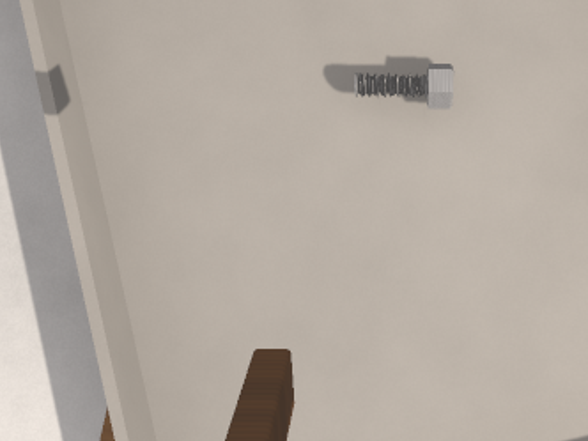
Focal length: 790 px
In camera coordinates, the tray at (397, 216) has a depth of 9.9 in.
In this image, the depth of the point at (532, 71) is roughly 9.9 in.
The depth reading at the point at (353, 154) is 10.1 in.
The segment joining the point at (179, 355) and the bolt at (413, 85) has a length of 4.4 in.
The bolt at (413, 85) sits 9.7 in from the camera.
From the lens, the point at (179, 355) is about 10.1 in away.
